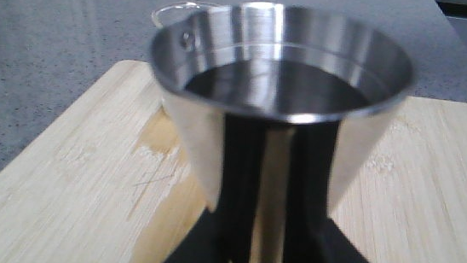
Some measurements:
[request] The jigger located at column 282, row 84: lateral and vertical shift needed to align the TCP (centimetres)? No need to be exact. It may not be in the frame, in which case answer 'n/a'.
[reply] 0 centimetres to the right / 4 centimetres up
